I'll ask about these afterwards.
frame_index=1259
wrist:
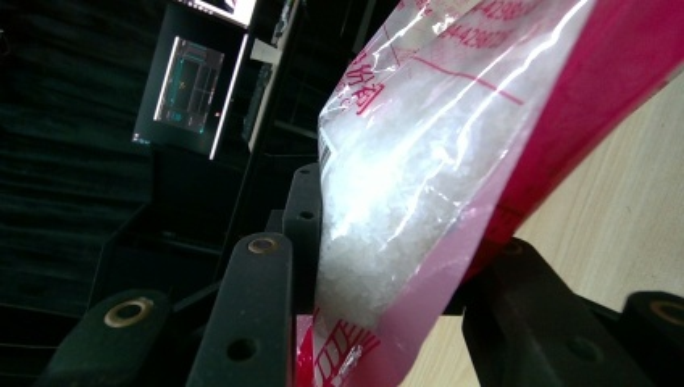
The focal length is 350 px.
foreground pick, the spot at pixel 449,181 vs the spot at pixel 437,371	the spot at pixel 449,181
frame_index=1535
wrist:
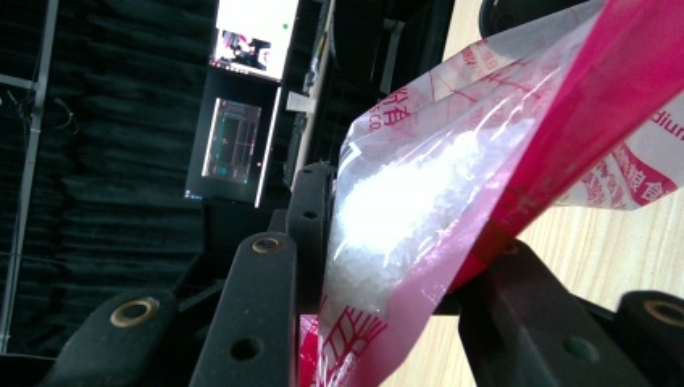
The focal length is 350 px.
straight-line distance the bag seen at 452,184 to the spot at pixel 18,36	100.7 in
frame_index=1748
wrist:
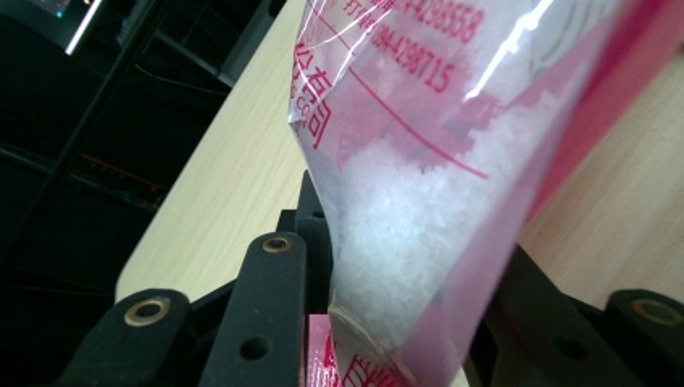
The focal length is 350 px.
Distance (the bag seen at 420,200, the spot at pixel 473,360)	1.4 in
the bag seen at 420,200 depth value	2.6 in
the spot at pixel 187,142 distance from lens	64.3 in
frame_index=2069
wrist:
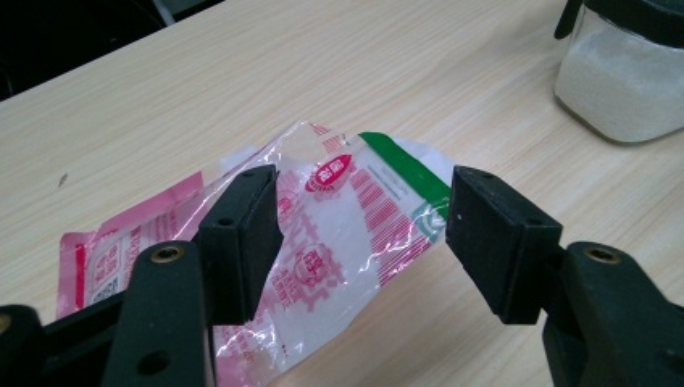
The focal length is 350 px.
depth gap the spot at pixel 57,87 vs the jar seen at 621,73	8.4 in
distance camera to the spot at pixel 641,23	6.7 in
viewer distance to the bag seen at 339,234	6.3 in
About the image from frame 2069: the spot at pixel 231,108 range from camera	12.5 in
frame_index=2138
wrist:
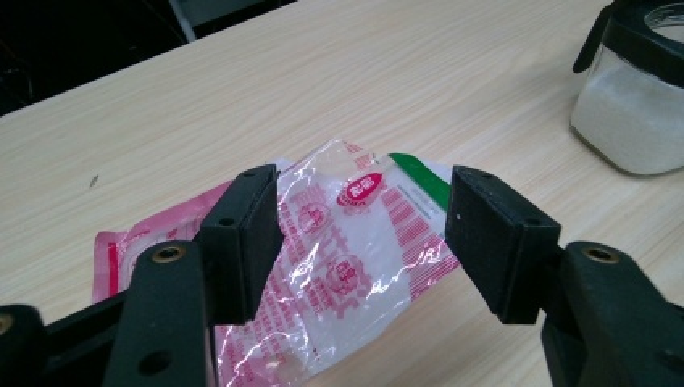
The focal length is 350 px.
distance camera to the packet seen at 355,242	7.0 in
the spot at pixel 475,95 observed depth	12.2 in
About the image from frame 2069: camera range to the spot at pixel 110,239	8.5 in
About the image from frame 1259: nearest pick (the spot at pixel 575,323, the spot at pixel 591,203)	the spot at pixel 575,323
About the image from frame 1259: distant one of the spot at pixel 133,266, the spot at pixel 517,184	the spot at pixel 133,266
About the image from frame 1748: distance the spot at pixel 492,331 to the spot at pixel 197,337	2.1 in
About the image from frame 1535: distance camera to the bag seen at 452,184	2.7 in
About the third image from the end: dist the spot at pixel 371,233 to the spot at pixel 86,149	48.5 in
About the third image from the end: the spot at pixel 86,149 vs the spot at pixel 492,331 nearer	the spot at pixel 492,331
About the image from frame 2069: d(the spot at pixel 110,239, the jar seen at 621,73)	12.4 in
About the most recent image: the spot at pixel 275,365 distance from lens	6.4 in
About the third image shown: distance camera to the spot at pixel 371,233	3.0 in
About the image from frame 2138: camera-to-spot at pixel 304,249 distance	7.4 in
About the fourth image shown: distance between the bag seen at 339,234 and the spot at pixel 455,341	3.0 in
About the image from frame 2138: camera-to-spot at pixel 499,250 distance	3.1 in
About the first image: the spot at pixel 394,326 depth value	2.7 in
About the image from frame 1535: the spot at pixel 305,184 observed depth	4.1 in
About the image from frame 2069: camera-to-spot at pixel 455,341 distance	6.5 in
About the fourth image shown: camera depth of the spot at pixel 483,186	3.6 in
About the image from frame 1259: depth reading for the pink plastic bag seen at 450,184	2.5 in
